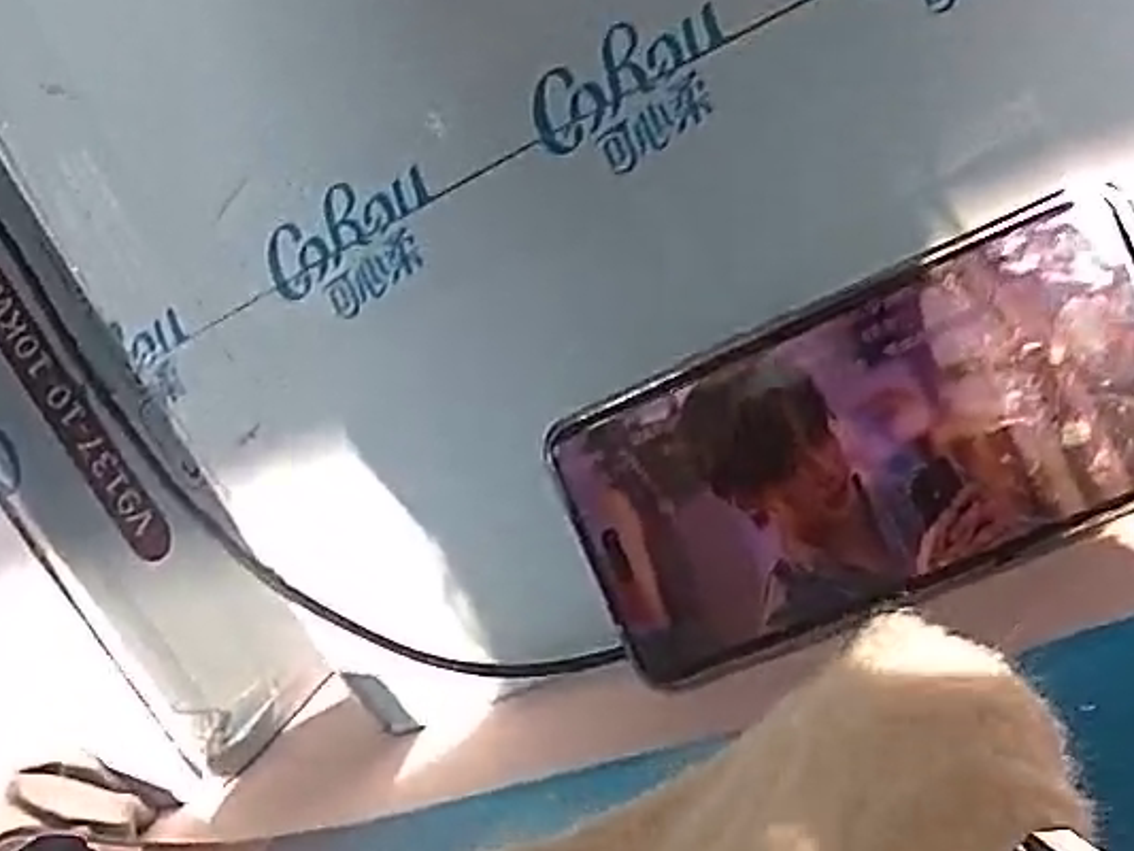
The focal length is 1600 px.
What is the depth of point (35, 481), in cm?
49.7
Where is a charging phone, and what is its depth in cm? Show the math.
Pixel: (1005, 390)
Opposite edges: (826, 300), (946, 582)
Size in the image = √((946 - 826)² + (582 - 300)²) = 306 px
True size ≈ 7.4 cm
Distance from the camera = focal length · true size / size in the image = 1600 · 7.4 / 306 = 38.7 cm
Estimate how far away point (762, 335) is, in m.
0.387
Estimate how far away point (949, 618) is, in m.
0.363
